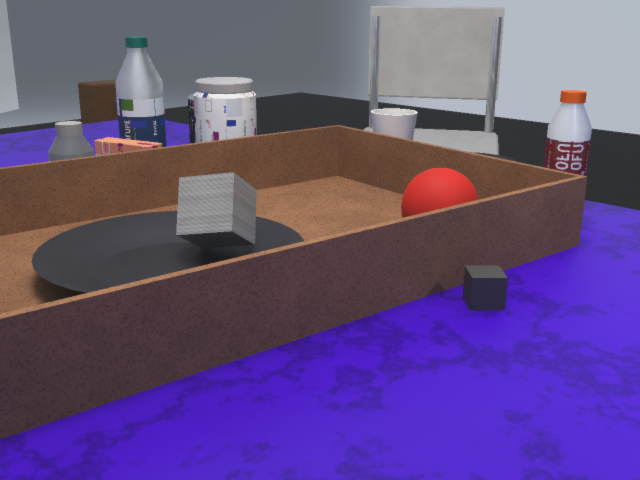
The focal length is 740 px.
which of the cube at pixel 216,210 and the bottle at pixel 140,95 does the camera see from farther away bottle
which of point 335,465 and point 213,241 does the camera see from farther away point 213,241
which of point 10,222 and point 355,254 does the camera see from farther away point 10,222
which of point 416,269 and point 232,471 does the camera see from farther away point 416,269
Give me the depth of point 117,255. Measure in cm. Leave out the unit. 72.8
